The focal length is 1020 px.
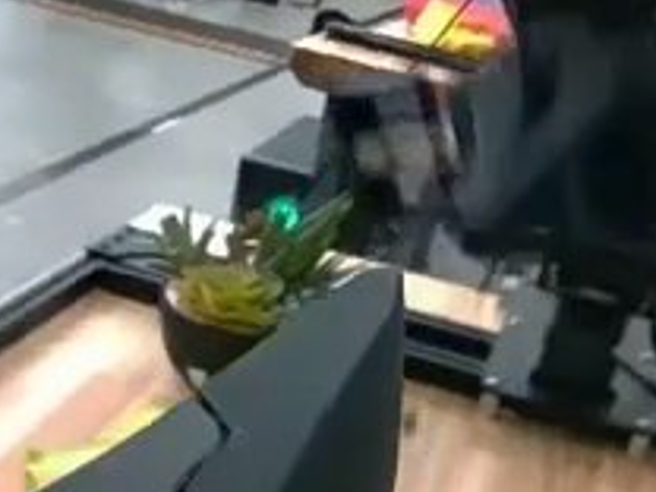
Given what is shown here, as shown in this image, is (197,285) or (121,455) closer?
(121,455)

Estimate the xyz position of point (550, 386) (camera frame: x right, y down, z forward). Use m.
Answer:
(0.159, 0.099, 0.724)

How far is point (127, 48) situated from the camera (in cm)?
488.7

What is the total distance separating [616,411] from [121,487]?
68.5 cm

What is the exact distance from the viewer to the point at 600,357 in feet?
2.348

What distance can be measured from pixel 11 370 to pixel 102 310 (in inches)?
4.15

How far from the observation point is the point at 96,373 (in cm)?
70.7

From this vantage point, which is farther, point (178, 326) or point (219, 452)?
point (178, 326)

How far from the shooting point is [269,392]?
0.256ft

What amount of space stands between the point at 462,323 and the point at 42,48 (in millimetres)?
4209

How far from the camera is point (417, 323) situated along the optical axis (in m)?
0.805

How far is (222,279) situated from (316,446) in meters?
0.617

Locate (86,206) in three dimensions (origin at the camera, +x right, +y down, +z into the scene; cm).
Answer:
(-70.2, -12.6, 319.0)

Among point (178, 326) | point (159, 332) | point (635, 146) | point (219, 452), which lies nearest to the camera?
point (219, 452)

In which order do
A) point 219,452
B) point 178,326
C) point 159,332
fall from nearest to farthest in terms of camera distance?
point 219,452 → point 178,326 → point 159,332

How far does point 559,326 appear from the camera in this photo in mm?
727

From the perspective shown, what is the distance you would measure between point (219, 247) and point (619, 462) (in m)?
0.310

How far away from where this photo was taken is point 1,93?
4028 mm

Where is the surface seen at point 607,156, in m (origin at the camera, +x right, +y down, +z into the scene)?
(0.094, -0.030, 0.333)

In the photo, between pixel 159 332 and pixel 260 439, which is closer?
pixel 260 439

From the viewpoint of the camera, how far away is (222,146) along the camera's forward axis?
388.3cm

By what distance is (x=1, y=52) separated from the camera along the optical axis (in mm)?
4550

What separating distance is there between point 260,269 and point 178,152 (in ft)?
10.186
